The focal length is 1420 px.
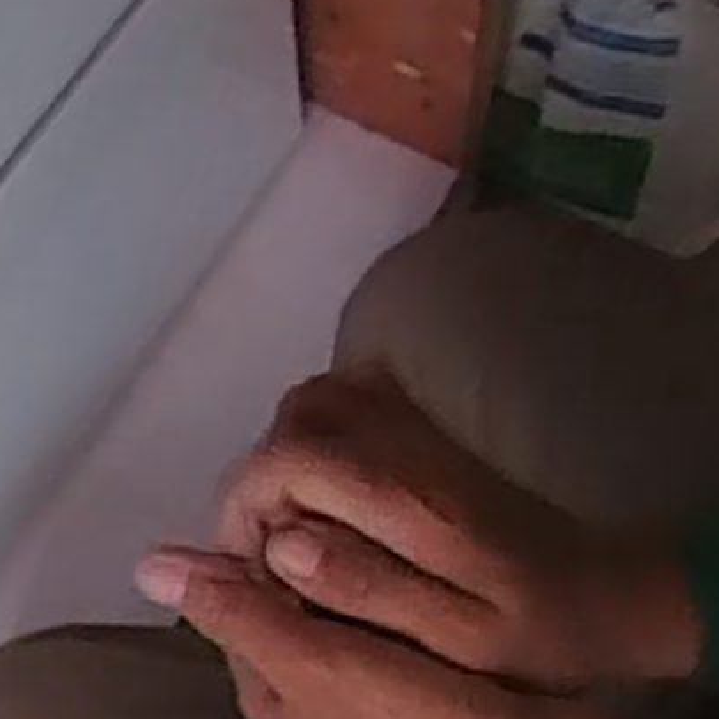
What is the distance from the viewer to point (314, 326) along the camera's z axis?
939 mm

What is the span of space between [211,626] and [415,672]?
0.224ft

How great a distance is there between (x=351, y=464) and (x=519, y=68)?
1.849 ft

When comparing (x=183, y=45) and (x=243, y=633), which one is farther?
(x=183, y=45)

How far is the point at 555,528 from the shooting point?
0.503 meters

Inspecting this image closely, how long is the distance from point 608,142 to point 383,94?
0.513 feet

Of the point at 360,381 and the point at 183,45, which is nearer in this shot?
the point at 360,381

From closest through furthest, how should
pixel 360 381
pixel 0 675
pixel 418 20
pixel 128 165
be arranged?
pixel 360 381 < pixel 0 675 < pixel 418 20 < pixel 128 165

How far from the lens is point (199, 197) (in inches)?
38.57

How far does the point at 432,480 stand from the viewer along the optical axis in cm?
47.6

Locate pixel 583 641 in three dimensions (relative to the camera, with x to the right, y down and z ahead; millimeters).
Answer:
(75, 95, 480)

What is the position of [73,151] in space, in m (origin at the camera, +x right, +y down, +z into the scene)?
(-0.183, -0.133, 0.904)

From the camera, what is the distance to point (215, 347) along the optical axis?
914 mm

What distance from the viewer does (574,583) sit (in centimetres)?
48.8

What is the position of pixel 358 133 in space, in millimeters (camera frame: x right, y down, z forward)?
(-1, -152, 953)

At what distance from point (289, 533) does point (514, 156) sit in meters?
0.581

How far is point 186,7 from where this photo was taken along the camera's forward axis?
818 mm

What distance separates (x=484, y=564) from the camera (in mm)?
458

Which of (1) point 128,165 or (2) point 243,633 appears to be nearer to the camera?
(2) point 243,633

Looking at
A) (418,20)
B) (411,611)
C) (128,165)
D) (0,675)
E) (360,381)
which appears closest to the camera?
(411,611)

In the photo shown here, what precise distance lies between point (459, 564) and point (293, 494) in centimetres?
5.8

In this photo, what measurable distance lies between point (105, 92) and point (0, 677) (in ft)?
1.185

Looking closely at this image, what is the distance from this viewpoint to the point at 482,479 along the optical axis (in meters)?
0.501
